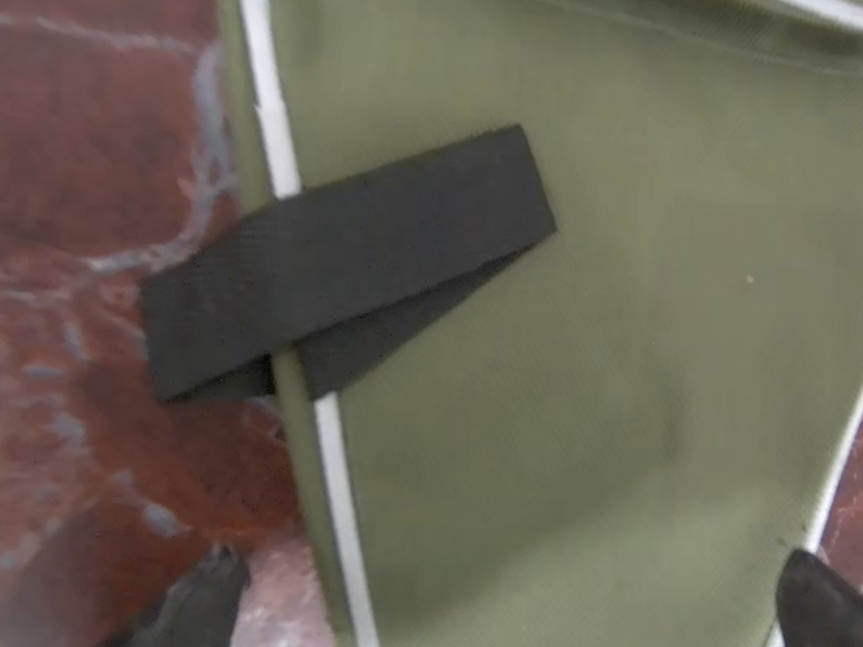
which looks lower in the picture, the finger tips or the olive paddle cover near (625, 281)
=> the finger tips
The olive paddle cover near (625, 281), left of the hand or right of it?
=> right
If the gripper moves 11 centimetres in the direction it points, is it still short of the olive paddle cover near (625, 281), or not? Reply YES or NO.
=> NO
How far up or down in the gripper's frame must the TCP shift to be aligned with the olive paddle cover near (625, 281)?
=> up by 2.9 centimetres
